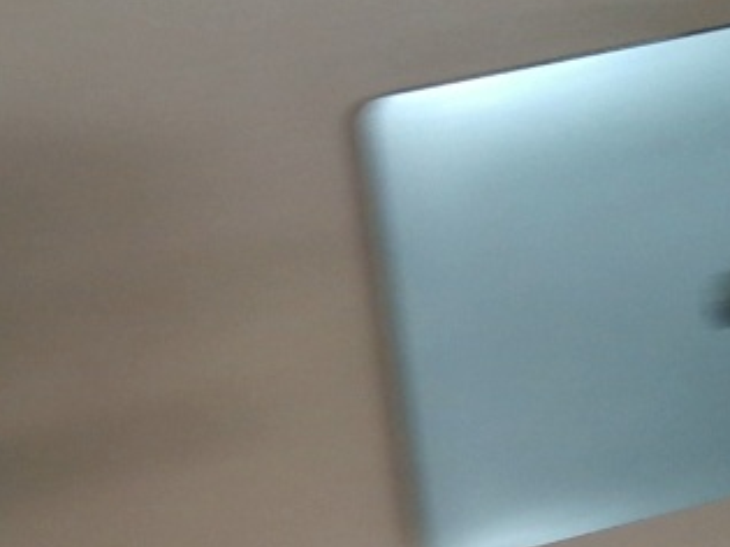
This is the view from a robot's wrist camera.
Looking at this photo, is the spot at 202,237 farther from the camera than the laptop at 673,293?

no

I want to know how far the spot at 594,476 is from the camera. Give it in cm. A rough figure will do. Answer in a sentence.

The depth is 42 cm.

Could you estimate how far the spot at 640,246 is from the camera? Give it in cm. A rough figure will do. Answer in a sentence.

It's 40 cm away.

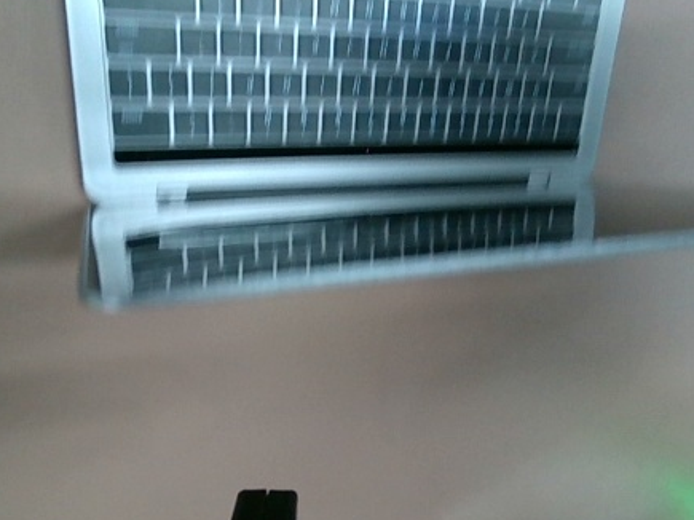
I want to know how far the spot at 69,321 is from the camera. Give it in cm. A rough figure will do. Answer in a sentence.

The depth is 31 cm.

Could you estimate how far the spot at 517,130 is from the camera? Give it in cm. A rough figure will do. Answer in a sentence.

It's 38 cm away.

